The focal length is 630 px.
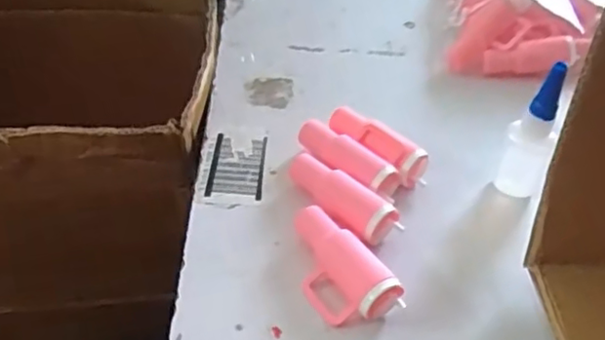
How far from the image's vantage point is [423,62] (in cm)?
59.0

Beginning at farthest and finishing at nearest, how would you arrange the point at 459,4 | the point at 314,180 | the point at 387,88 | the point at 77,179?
the point at 459,4 → the point at 387,88 → the point at 77,179 → the point at 314,180

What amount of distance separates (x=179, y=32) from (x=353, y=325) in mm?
688

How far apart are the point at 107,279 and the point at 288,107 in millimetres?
226

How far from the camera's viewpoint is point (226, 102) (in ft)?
1.74

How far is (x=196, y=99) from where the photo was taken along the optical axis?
497 millimetres

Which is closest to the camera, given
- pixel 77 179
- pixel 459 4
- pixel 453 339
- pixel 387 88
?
pixel 453 339

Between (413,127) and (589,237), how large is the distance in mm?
180

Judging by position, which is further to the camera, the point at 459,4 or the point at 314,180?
the point at 459,4

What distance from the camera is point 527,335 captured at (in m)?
0.36

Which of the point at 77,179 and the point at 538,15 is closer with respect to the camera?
the point at 77,179

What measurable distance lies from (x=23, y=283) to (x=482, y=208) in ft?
1.30

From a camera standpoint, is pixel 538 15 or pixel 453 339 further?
pixel 538 15

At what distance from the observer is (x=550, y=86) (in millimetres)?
402

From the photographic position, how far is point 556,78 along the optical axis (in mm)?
400

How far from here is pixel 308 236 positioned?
403mm

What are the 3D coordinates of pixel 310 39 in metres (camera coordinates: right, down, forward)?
(0.008, -0.123, 0.598)

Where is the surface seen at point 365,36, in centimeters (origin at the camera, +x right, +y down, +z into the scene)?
(6.0, -12.8, 61.0)

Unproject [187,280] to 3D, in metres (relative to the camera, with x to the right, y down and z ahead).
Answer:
(-0.071, 0.068, 0.394)

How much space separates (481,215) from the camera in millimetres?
445

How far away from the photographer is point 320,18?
0.63 metres

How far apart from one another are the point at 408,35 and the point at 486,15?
77 mm

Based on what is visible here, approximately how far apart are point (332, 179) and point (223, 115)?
13.3 centimetres
